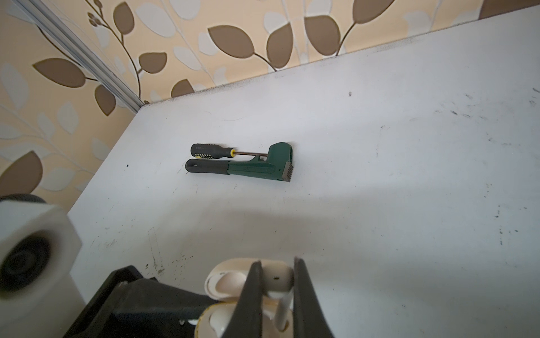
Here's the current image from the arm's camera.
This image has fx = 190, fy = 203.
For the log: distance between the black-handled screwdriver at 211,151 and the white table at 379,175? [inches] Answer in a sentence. Measured point to point, the black-handled screwdriver at 211,151 and the white table at 379,175 are 11.4 inches apart.
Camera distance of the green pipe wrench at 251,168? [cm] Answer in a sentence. The green pipe wrench at 251,168 is at a depth of 32.2 centimeters.
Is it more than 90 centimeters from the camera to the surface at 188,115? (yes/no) No.
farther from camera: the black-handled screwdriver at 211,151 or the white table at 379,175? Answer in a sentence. Checking the black-handled screwdriver at 211,151 against the white table at 379,175, the farther from the camera turns out to be the black-handled screwdriver.
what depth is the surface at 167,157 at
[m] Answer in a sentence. The distance between the lens and the surface at 167,157 is 0.451 meters.
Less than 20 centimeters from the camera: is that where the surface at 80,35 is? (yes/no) No.
